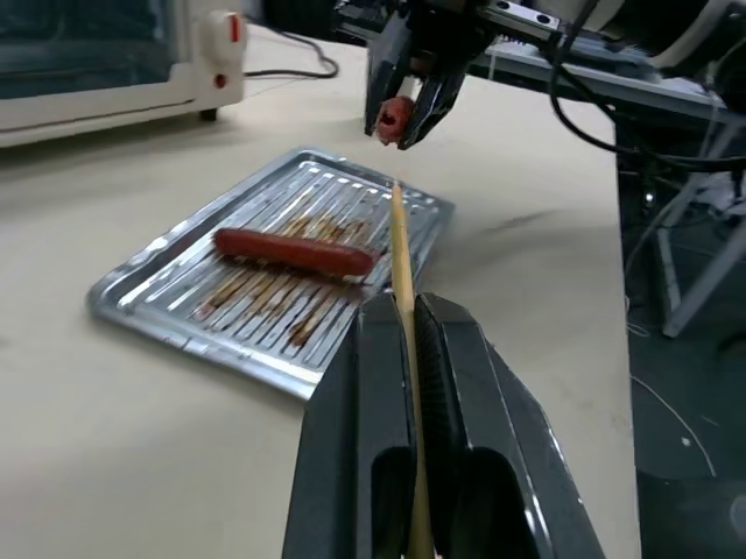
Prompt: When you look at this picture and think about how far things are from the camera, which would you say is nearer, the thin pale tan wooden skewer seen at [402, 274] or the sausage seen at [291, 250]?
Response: thin pale tan wooden skewer

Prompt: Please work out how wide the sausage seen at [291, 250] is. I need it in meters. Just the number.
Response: 0.017

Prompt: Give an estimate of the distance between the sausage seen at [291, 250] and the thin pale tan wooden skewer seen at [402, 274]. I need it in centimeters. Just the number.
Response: 16.3

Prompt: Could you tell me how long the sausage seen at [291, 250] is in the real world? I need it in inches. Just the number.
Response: 3.7

